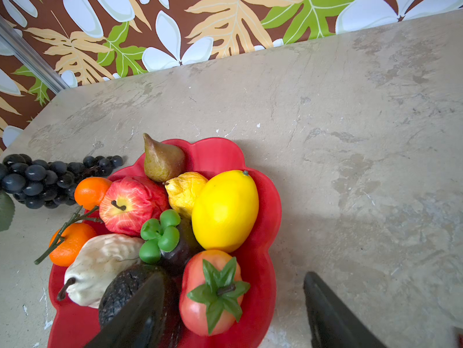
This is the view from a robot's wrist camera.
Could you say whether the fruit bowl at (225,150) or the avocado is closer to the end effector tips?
the avocado
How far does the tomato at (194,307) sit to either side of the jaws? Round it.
3 centimeters left
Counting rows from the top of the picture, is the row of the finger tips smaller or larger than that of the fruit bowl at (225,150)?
larger
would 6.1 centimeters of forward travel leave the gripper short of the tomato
no
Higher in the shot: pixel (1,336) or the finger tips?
the finger tips
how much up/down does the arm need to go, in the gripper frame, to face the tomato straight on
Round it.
6 centimeters down
